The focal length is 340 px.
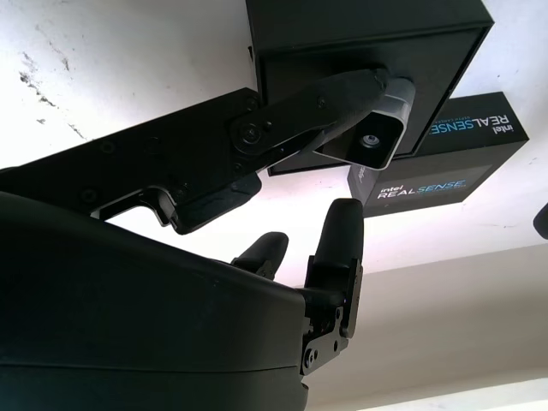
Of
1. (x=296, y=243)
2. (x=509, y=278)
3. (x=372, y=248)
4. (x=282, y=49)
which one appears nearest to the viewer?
(x=282, y=49)

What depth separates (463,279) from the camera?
103.7 cm

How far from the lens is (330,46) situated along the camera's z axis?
0.118 m

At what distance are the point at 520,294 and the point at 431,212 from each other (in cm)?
85.3

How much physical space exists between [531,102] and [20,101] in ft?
1.034

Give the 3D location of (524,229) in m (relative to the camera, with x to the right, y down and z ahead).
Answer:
(0.428, 0.042, 0.586)

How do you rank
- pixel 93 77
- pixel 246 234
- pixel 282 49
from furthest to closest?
1. pixel 246 234
2. pixel 93 77
3. pixel 282 49

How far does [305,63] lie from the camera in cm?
12.3

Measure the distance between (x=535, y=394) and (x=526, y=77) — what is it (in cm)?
83.8

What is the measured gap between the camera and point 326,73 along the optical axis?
0.423 feet

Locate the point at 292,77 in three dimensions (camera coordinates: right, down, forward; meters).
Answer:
(0.004, -0.049, 0.128)

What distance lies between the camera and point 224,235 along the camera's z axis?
1.252ft

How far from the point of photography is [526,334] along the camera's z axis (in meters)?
0.997

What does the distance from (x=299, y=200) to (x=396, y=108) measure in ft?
0.653

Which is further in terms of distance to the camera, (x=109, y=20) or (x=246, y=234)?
(x=246, y=234)

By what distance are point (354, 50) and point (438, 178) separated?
14.5 cm

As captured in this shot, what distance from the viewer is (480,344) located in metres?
1.003

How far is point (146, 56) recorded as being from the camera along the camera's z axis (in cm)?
15.4

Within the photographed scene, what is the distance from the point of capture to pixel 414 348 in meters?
1.014

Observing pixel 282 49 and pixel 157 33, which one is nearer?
pixel 282 49

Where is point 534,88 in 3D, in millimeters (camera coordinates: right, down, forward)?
(168, -78, 221)

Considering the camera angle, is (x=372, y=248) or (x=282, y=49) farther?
(x=372, y=248)

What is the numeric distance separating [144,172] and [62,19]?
104 millimetres
